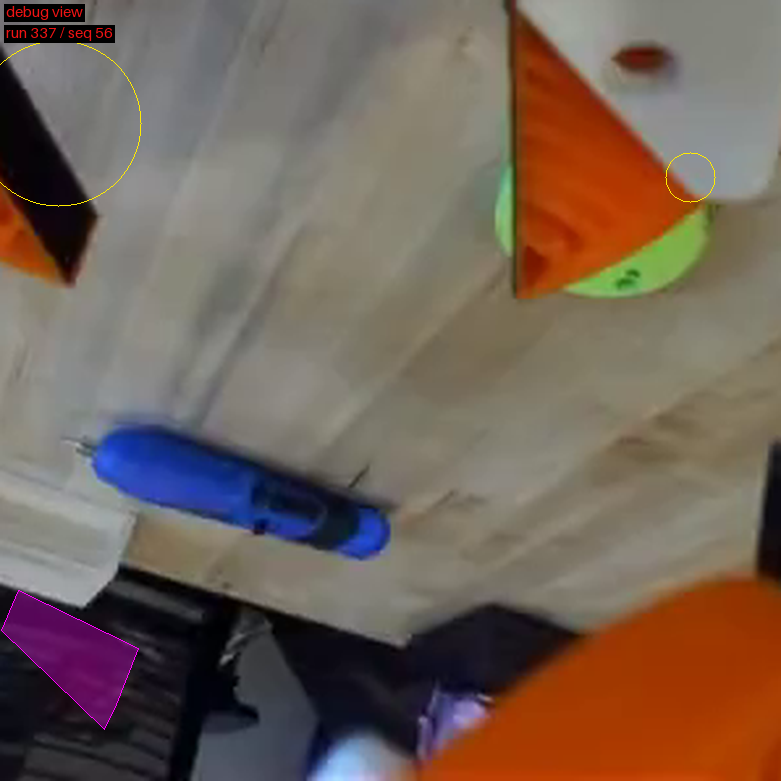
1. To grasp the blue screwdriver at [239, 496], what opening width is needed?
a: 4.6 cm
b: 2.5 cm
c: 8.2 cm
a
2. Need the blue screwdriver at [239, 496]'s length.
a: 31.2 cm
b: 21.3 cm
b
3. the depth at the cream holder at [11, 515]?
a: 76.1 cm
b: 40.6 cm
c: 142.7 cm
a
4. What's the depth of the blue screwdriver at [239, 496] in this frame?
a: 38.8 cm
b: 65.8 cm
b
